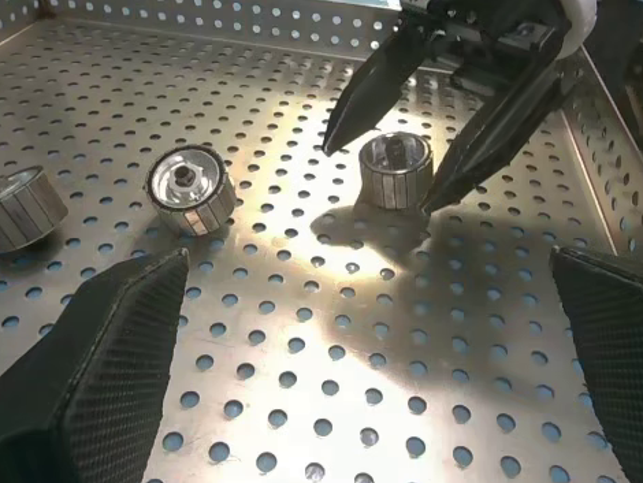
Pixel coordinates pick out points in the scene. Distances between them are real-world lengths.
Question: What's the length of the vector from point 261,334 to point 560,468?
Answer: 10.7 centimeters

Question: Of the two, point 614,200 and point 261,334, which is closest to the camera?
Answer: Point 261,334

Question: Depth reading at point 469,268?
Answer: 23.2 centimeters

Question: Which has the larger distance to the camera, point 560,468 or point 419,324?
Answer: Point 419,324

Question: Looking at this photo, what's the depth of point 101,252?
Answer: 22.6 centimeters

